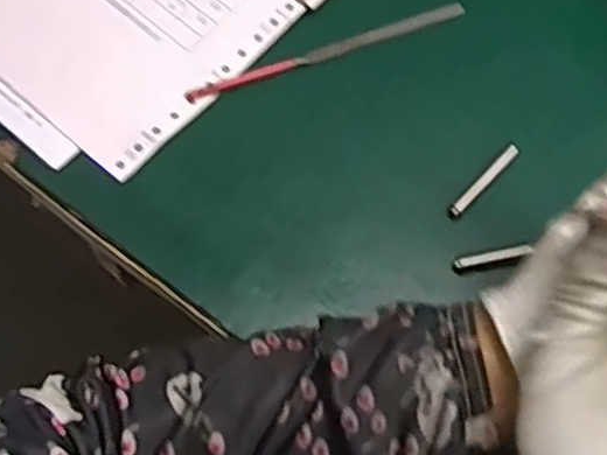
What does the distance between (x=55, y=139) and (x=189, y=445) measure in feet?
0.606

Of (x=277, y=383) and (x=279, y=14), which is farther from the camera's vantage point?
(x=279, y=14)

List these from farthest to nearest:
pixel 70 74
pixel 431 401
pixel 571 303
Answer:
pixel 70 74 → pixel 431 401 → pixel 571 303

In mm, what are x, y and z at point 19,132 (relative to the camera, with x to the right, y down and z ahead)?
(-142, -48, 414)

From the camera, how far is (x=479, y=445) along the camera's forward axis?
0.298 metres

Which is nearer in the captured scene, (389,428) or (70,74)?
(389,428)

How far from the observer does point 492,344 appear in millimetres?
298

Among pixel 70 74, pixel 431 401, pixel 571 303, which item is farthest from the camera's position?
pixel 70 74

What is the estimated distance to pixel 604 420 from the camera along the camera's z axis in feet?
0.818

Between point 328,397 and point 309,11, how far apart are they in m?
0.229

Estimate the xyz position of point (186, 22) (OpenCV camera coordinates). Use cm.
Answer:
(-6.3, -11.0, 44.0)

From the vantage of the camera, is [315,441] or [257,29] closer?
[315,441]

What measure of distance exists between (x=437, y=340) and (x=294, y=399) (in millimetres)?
57

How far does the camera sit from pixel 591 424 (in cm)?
25.0

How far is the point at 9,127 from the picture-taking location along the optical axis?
0.414 m

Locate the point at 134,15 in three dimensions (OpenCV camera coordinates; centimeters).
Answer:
(-9.0, -11.4, 44.2)

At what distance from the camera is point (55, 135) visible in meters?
0.413

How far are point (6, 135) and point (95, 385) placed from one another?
158 millimetres

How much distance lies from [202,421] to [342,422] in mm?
53

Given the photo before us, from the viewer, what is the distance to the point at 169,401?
30.8 cm

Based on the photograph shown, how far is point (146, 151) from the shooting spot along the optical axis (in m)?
0.409

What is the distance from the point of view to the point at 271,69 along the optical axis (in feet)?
1.411

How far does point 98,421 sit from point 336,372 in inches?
3.59
